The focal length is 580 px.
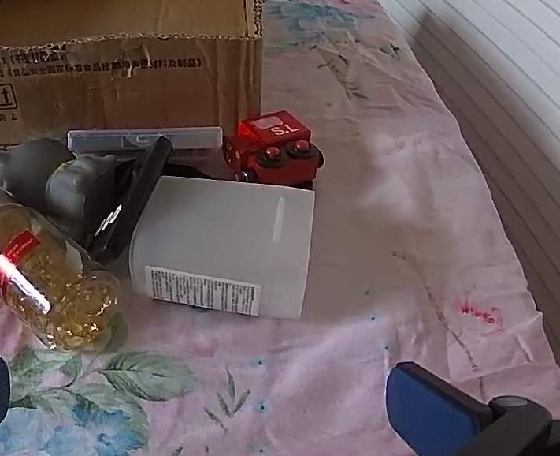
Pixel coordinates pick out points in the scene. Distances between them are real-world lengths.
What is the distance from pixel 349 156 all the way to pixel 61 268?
0.663 feet

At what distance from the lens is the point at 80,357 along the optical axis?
0.857 feet

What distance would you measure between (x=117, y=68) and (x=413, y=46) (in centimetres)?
48.3

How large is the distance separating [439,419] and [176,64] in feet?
0.910

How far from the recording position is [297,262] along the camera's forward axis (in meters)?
0.264

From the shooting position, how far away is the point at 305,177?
0.352m

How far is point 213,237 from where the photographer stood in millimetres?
271

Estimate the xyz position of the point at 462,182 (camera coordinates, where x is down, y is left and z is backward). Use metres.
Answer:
(-0.029, -0.120, -0.373)

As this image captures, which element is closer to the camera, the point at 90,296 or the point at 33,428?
the point at 33,428

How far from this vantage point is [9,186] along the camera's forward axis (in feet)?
0.955

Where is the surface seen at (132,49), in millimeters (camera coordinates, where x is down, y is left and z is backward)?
(-103, 83, -320)

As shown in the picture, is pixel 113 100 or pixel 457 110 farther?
pixel 457 110

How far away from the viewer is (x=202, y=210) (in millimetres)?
281

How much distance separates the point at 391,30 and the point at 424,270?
0.957ft

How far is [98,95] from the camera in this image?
34.1 cm

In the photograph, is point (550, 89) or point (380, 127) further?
point (550, 89)

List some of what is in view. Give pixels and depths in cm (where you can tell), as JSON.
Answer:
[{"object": "white plastic bottle", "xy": [228, 245], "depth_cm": 26.8}, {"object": "capsule bottle", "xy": [43, 273], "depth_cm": 24.6}, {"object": "grey figurine", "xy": [55, 178], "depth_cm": 29.7}, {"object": "red toy truck", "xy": [276, 151], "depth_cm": 33.2}, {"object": "clear flat case", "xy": [142, 139]}]

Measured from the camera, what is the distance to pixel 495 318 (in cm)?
30.0
